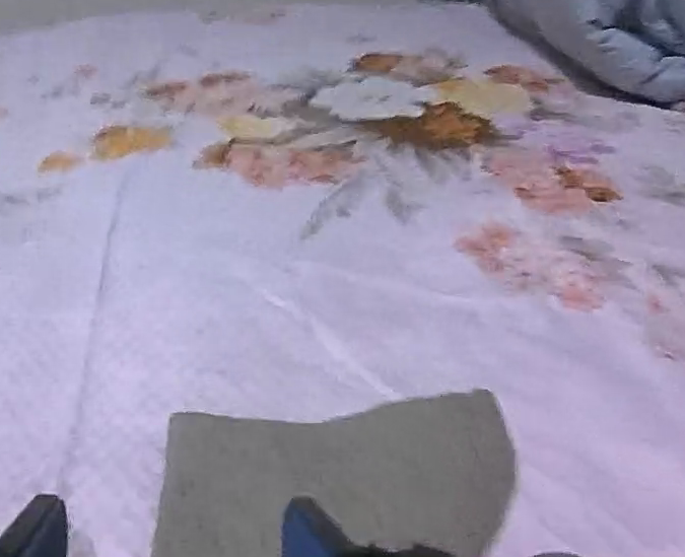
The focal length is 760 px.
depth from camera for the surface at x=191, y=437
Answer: 29.8 cm
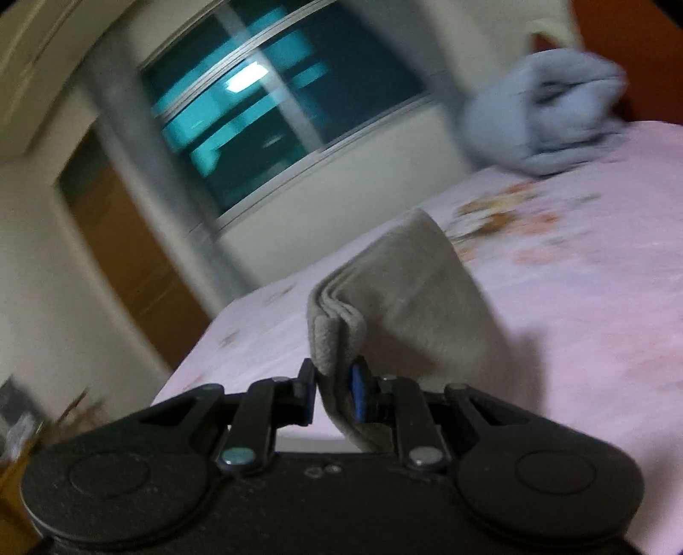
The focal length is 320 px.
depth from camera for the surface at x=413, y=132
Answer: 156.2 cm
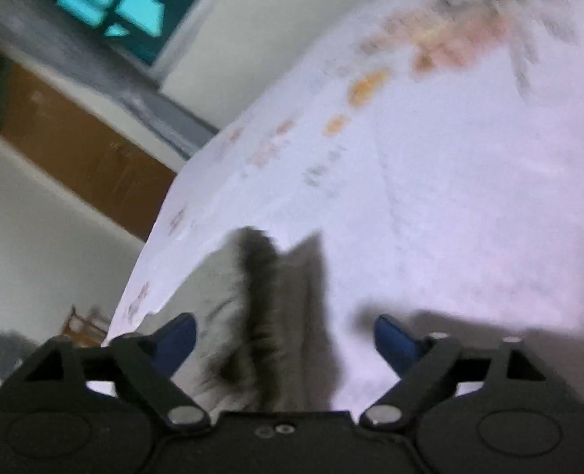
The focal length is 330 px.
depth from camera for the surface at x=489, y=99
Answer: 20.9 cm
